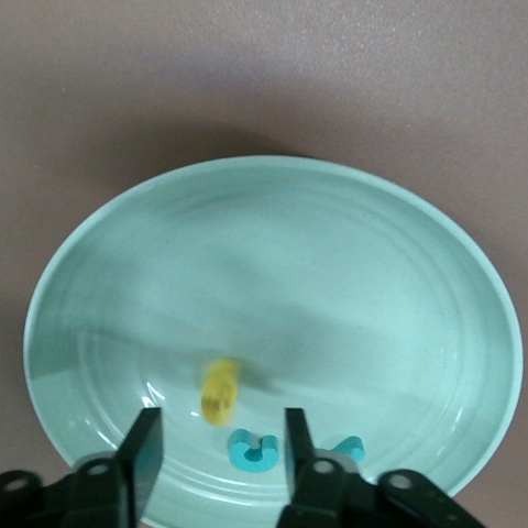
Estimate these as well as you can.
Move the end effector until it points at the green plate located at (333, 265) — how far in each direction, sideways and vertical? (Unit: cm) Tell me briefly. 4.4 cm right and 6.3 cm up, roughly.
